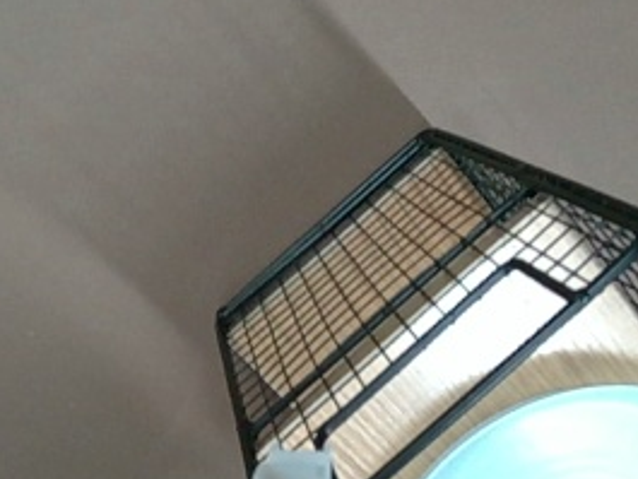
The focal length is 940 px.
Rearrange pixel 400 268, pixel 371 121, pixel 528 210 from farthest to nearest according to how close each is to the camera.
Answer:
pixel 371 121 → pixel 400 268 → pixel 528 210

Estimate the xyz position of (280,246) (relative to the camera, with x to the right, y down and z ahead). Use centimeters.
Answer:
(-2.1, 0.5, 50.9)

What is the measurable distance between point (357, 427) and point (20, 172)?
23.1 cm

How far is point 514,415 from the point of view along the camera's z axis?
0.358 meters

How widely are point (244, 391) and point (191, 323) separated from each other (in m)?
0.107

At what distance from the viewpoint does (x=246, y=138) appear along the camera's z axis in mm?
495

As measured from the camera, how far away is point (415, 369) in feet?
1.176

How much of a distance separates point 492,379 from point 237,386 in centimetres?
17.2

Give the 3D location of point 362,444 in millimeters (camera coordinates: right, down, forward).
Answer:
(17, 81, 363)

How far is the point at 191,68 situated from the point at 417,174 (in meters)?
0.126

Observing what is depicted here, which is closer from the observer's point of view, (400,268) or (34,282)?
(400,268)

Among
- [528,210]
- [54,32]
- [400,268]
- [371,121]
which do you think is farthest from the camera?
[371,121]

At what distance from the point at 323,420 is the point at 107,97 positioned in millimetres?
222

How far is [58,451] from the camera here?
514mm

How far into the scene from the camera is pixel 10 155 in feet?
1.569

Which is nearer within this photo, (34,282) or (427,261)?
(427,261)

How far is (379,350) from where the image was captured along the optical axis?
35.1 centimetres

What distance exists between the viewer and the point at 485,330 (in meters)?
0.351

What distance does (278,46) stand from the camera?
1.600 feet

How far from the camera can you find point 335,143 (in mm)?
502

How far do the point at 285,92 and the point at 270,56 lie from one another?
19 millimetres

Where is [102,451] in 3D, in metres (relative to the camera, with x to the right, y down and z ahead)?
(-0.121, 0.119, 0.518)

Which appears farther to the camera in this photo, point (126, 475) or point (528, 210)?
point (126, 475)
